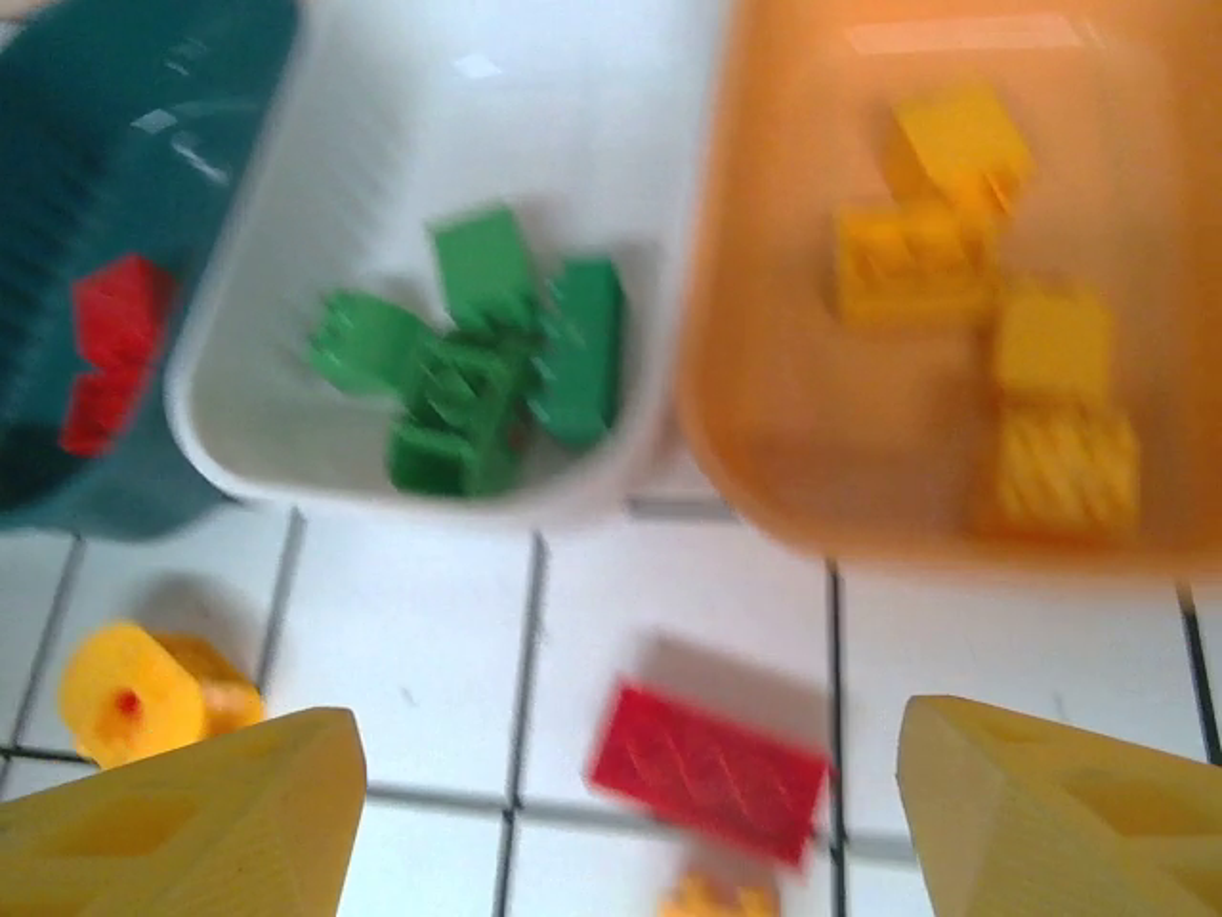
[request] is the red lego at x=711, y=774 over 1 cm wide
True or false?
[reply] True
